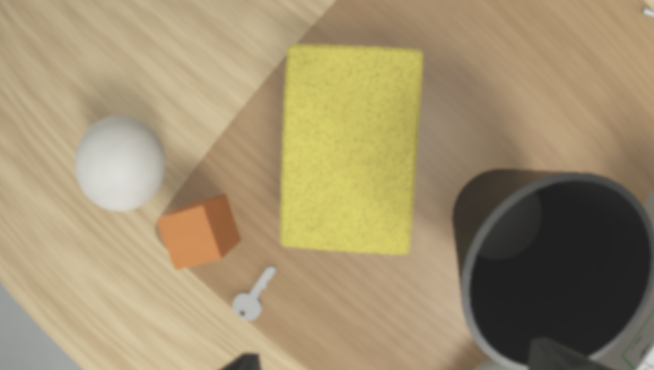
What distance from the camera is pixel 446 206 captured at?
0.25 m

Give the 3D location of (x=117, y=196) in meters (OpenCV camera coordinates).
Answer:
(-0.116, 0.006, 0.228)

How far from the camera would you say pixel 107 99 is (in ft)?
0.89

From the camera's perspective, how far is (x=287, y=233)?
236mm

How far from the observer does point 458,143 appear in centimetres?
24.8

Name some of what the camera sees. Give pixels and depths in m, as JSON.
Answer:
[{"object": "sponge", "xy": [349, 148], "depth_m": 0.224}, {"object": "key", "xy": [251, 298], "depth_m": 0.276}, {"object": "cup", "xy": [551, 261], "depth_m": 0.219}, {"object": "block", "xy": [199, 231], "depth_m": 0.237}, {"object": "ball", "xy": [119, 163], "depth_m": 0.222}]

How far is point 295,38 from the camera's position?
9.87 inches

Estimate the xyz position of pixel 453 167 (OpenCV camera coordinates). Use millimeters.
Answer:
(73, -10, 250)

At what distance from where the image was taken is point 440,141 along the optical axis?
249 mm

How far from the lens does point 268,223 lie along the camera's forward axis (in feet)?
0.89

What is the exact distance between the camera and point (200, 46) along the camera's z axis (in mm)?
259
